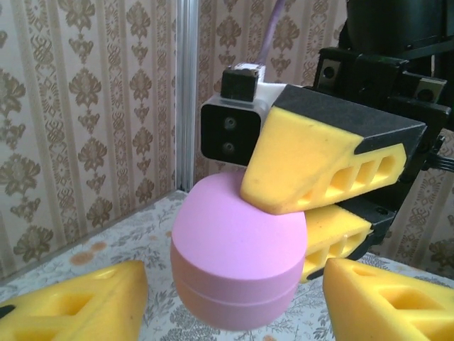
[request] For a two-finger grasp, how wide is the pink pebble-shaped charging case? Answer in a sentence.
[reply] The width of the pink pebble-shaped charging case is 4.0 cm.
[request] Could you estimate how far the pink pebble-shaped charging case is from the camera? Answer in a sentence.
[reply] In this image, the depth of the pink pebble-shaped charging case is roughly 7.1 cm.
